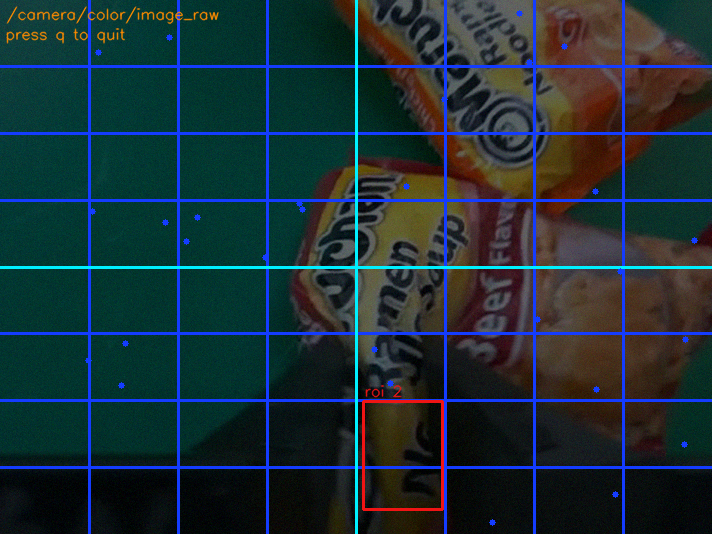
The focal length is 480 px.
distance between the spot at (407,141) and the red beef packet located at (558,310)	9.0 centimeters
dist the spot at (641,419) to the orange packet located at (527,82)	10.3 centimeters
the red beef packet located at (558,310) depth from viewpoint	11.7 centimeters
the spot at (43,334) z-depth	12.6 centimeters
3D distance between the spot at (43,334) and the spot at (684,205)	23.3 centimeters
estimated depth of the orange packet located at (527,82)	15.4 centimeters
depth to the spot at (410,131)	18.3 centimeters
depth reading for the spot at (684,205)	19.8 centimeters
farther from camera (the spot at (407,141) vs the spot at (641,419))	The spot at (407,141)
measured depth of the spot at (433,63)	15.6 centimeters
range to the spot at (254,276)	14.6 centimeters
